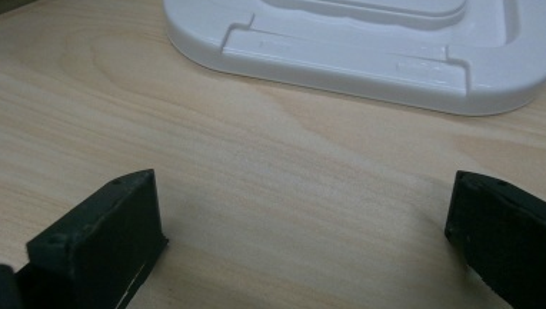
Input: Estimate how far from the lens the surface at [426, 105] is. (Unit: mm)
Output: 121
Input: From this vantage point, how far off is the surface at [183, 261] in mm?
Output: 95
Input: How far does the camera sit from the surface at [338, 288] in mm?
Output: 91
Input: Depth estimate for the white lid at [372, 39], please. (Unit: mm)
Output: 134
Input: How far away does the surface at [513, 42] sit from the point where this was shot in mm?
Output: 120
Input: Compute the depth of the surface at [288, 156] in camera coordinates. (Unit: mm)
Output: 112
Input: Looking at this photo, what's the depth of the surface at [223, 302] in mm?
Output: 89
